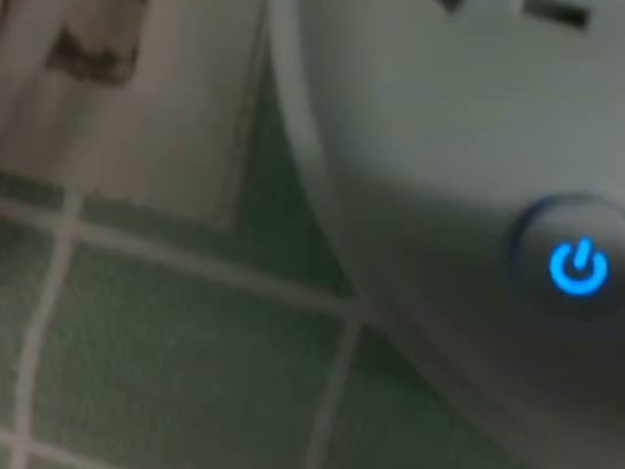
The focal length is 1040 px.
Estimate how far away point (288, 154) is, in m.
0.156
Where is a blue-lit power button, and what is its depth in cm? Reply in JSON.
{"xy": [578, 238], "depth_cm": 14.3}
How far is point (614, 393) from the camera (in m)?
0.147
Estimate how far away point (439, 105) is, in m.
0.143
